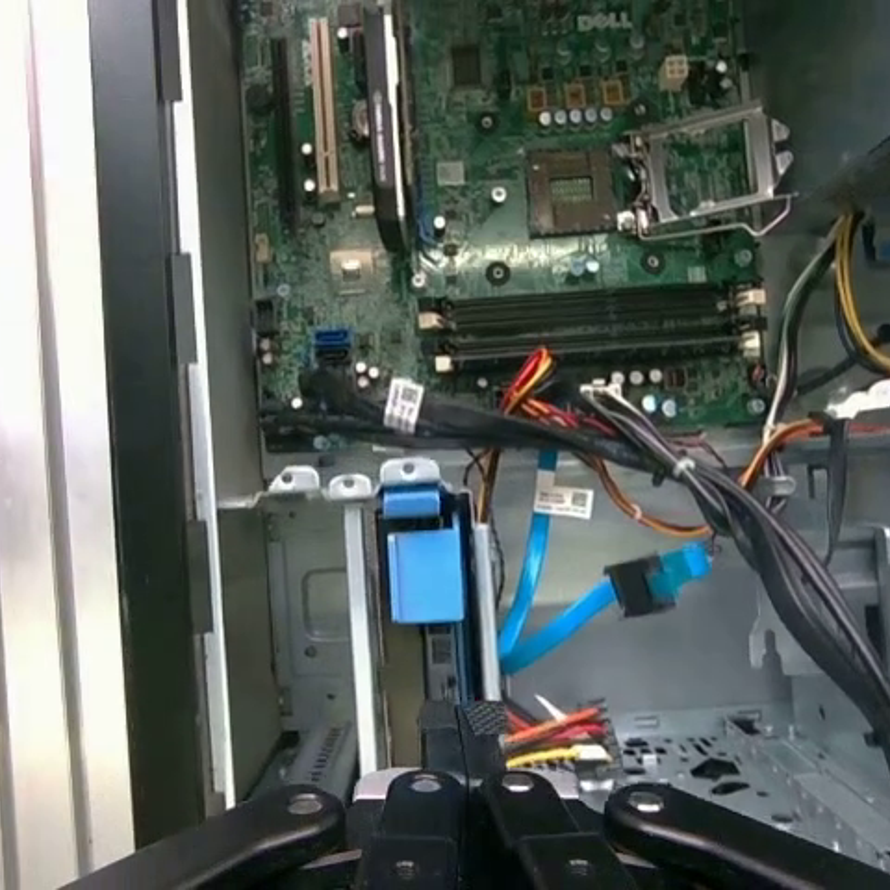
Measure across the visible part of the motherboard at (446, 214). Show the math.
True size: about 23.8 cm
Opposite edges: (253, 214), (755, 214)
Size in pixels = 755 - 253 = 502 px
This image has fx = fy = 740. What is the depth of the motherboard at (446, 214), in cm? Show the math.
Distance = focal length * true size / size in pixels = 740 * 23.8 / 502 = 35.1 cm
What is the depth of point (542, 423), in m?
0.286
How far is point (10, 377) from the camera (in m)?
0.386
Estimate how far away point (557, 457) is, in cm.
30.7
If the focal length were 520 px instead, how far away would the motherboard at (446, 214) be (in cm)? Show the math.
Distance = focal length * true size / size in pixels = 520 * 23.8 / 502 = 24.7 cm
